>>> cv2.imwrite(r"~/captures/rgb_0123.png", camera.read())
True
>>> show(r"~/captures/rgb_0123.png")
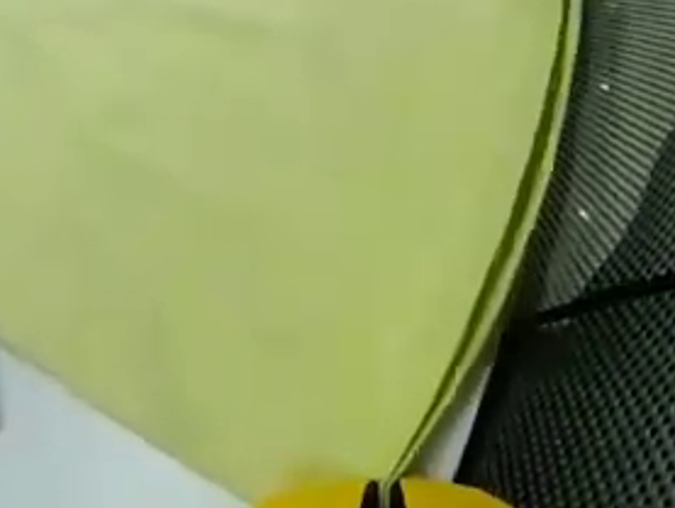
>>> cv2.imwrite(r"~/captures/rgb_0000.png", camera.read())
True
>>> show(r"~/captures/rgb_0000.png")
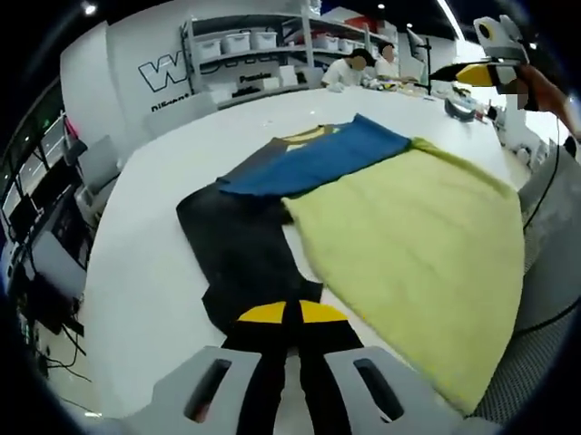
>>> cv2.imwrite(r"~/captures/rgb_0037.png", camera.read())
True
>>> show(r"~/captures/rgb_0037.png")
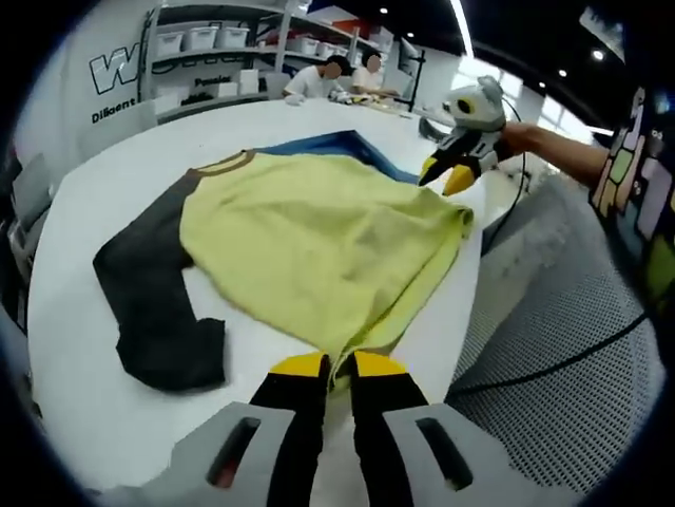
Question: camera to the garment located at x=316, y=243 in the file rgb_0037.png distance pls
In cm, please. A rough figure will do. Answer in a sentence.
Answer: Relative to the camera, the garment located at x=316, y=243 in the file rgb_0037.png sits at a depth of 22 cm.

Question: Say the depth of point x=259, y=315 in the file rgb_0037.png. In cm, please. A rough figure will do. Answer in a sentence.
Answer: The camera sees point x=259, y=315 in the file rgb_0037.png at a depth of 16 cm.

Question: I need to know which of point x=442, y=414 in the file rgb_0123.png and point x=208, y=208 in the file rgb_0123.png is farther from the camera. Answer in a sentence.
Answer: For point x=442, y=414 in the file rgb_0123.png versus point x=208, y=208 in the file rgb_0123.png, the deeper object is point x=208, y=208 in the file rgb_0123.png.

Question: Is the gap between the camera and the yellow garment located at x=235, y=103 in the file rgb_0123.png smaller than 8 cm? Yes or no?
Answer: No

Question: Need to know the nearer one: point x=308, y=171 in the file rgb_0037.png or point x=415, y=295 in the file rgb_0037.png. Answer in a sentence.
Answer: Between point x=308, y=171 in the file rgb_0037.png and point x=415, y=295 in the file rgb_0037.png, the lens is nearest to point x=415, y=295 in the file rgb_0037.png.

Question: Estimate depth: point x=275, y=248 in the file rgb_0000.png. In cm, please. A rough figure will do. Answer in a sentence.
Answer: The depth of point x=275, y=248 in the file rgb_0000.png is 16 cm.

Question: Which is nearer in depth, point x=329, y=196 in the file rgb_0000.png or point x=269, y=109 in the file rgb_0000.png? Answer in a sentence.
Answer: Looking at point x=329, y=196 in the file rgb_0000.png and point x=269, y=109 in the file rgb_0000.png, the camera sits closer to point x=329, y=196 in the file rgb_0000.png.

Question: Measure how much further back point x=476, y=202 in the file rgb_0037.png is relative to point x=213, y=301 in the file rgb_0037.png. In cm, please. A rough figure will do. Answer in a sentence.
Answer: Seen from the camera, point x=476, y=202 in the file rgb_0037.png lies further off than point x=213, y=301 in the file rgb_0037.png by about 25 cm.

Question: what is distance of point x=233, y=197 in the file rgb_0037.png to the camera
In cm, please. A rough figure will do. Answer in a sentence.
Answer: Relative to the camera, point x=233, y=197 in the file rgb_0037.png sits at a depth of 26 cm.

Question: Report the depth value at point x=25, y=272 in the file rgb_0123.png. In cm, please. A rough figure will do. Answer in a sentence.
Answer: Point x=25, y=272 in the file rgb_0123.png is at a depth of 15 cm.

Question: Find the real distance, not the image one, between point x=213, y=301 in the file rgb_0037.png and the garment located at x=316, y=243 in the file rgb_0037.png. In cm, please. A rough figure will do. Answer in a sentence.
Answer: As the crow flies, point x=213, y=301 in the file rgb_0037.png to the garment located at x=316, y=243 in the file rgb_0037.png is 11 cm.

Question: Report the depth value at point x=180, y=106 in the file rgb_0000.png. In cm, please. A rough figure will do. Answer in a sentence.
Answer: Point x=180, y=106 in the file rgb_0000.png is at a depth of 81 cm.

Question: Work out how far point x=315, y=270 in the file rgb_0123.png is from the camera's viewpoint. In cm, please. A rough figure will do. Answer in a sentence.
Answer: The estimated depth of point x=315, y=270 in the file rgb_0123.png from the camera is 15 cm.

